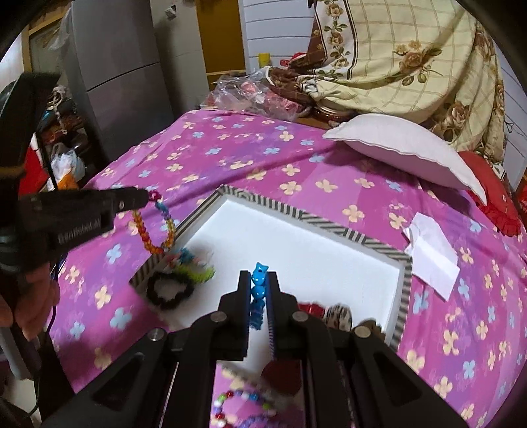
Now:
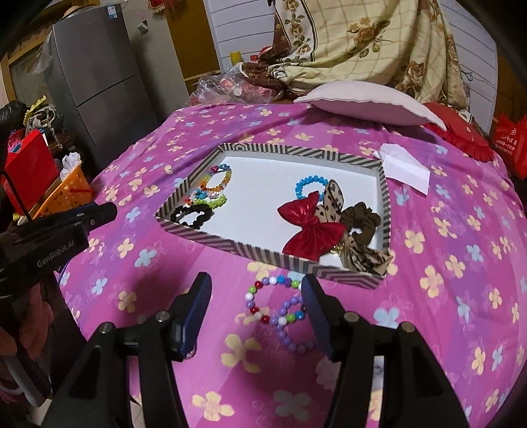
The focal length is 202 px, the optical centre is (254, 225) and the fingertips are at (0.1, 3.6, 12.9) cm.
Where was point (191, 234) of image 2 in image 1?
[166, 314]
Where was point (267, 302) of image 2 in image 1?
[236, 411]
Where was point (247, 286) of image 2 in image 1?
[218, 394]
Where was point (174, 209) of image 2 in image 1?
[152, 272]
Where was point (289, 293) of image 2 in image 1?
[259, 410]
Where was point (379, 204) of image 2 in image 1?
[393, 310]
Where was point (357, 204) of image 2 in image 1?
[367, 319]
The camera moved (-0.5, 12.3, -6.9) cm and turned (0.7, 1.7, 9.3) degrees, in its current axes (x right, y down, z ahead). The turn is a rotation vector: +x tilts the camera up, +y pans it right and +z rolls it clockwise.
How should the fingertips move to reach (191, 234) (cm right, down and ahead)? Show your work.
Match in image 1: (166, 314)
Lens distortion: too large to triangulate
Depth by eye: about 27.9 cm
Right of the camera: about -9.0 cm
Down from the camera: about 1.4 cm
From the fingertips = (right, down, depth) - fingertips = (-9.0, 1.4, 27.9) - (0.1, 3.6, 12.9) = (-9.1, -2.2, 15.0) cm
Would closing now pinch that exact spot? no
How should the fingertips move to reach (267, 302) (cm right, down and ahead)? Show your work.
Match in image 1: (236, 411)
Lens distortion: too large to triangulate
Depth by eye: about 21.9 cm
Right of the camera: about 1.5 cm
Down from the camera: about 8.8 cm
From the fingertips = (right, down, depth) - fingertips = (1.5, 8.8, 21.9) - (0.1, 3.6, 12.9) = (1.4, 5.2, 9.0) cm
Would closing now pinch that exact spot? no
